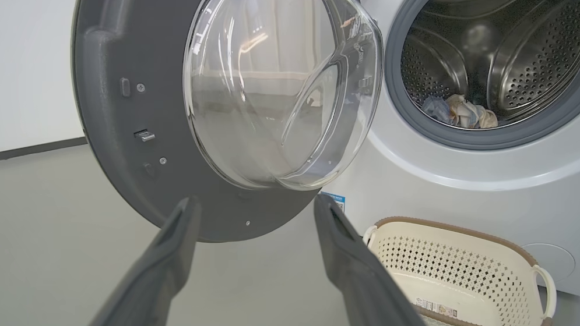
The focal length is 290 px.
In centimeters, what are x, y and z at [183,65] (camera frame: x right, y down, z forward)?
(-10.0, -9.1, 25.4)

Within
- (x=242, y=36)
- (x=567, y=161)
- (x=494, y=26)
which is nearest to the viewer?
(x=242, y=36)

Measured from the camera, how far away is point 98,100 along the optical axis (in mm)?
214

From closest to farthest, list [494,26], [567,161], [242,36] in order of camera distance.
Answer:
1. [242,36]
2. [567,161]
3. [494,26]

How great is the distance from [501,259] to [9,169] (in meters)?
1.656

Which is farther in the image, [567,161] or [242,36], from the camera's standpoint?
[567,161]

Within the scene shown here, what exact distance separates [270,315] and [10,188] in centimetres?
112.0

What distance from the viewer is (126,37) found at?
21.2 centimetres

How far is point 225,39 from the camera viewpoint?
26.0 centimetres

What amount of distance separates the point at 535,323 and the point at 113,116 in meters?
0.626

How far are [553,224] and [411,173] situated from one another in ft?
0.804

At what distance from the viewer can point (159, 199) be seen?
27.6 cm

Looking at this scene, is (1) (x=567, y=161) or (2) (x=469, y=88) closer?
(1) (x=567, y=161)

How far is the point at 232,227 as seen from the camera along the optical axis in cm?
37.3

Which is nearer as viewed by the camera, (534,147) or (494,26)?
(534,147)

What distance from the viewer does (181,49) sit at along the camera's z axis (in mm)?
248

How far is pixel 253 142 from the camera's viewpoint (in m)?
0.297

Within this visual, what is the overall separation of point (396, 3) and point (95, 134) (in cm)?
48.7

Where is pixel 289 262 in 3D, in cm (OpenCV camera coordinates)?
(-0.3, 23.8, 69.0)

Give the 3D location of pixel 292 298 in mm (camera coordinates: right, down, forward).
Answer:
(5, 285, 607)

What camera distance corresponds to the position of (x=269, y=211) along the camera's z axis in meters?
0.425

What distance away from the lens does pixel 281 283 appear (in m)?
0.641

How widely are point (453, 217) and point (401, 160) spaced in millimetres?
152
